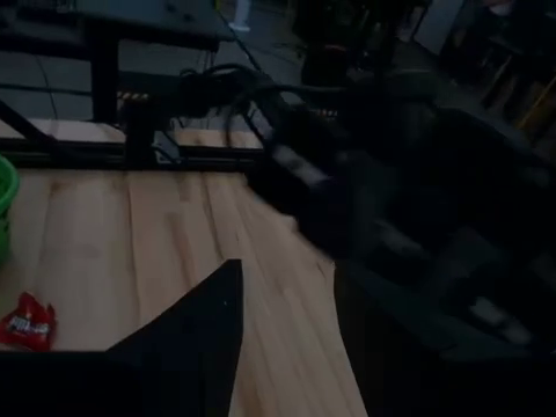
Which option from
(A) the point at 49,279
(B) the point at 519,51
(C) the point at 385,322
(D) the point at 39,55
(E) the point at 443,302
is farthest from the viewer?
(B) the point at 519,51

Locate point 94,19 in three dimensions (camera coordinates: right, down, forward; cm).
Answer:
(-50.6, -52.2, 100.7)

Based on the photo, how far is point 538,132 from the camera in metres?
2.660

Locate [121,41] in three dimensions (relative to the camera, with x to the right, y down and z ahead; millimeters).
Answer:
(-456, -486, 1066)

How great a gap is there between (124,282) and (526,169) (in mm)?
521

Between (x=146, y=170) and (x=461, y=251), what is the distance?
0.684m

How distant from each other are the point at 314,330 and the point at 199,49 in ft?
3.066

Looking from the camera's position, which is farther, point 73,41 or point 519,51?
point 519,51

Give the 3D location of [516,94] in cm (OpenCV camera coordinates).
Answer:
(177.6, -85.4, 290.7)

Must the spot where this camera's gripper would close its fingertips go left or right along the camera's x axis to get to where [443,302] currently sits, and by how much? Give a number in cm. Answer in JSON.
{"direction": "right", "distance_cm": 8.2}

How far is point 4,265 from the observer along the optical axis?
20.33 inches

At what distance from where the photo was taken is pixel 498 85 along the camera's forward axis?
122.60 inches

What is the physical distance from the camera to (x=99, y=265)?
1.850 feet

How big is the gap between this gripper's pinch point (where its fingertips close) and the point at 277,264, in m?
0.569

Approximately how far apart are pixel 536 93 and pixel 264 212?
276.0cm

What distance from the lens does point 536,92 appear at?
2689mm

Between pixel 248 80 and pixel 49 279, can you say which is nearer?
pixel 248 80

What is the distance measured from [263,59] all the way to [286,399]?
13.113ft

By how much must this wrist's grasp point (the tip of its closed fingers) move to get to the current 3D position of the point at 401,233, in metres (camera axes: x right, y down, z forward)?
(0.064, -0.005, 0.103)

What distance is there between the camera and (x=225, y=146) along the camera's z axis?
0.898 m

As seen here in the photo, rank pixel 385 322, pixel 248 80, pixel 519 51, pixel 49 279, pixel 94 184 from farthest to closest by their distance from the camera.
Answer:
pixel 519 51
pixel 94 184
pixel 49 279
pixel 248 80
pixel 385 322

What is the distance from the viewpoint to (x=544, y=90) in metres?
2.565

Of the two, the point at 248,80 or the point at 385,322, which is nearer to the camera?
the point at 385,322

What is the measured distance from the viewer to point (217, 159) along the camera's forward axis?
2.793ft

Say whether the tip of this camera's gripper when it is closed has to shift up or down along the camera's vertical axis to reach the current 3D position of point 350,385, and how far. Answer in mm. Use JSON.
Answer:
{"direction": "down", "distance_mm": 230}

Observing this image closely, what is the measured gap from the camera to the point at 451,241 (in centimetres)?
20.9

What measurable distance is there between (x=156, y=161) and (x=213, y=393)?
75.6 centimetres
